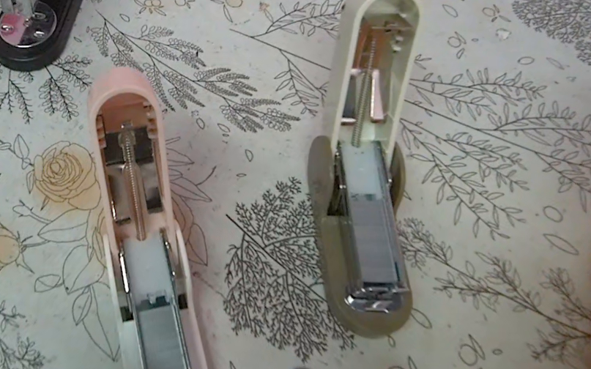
Query: Give the depth of the cream stapler near (365,163) relative to the camera.
Result: 200 mm
Query: Ranking the pink stapler near (156,255) and point (411,93) by distance from the camera, which comes out farther?
Result: point (411,93)
Query: For this photo, is point (318,170) or point (518,37) closer to the camera?
Result: point (318,170)
